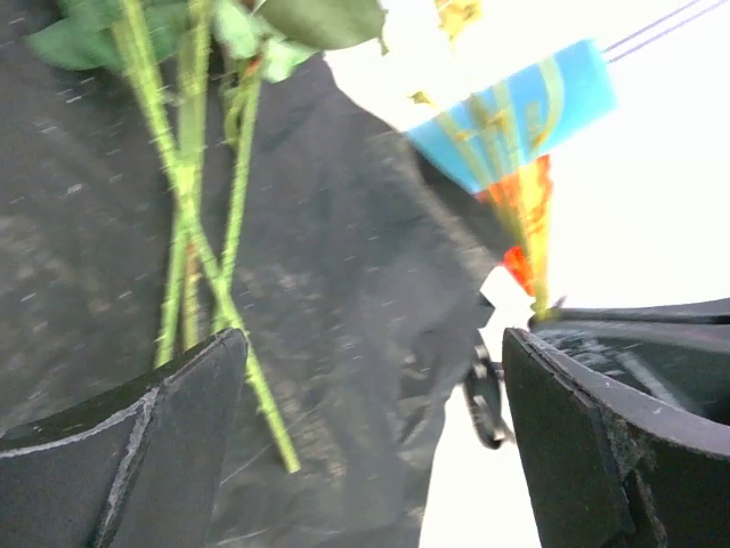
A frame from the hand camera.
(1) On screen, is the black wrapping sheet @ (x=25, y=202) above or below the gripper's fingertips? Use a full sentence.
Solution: In the picture, the black wrapping sheet @ (x=25, y=202) is above the gripper's fingertips.
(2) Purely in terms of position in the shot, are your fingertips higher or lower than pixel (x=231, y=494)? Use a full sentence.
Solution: In the shot, the fingertips appear higher than pixel (x=231, y=494).
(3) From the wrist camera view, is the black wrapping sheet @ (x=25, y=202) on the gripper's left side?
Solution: yes
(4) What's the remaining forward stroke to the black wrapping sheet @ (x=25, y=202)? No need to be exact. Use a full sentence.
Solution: To be level with the black wrapping sheet @ (x=25, y=202), the gripper must still advance 0.09 metres.
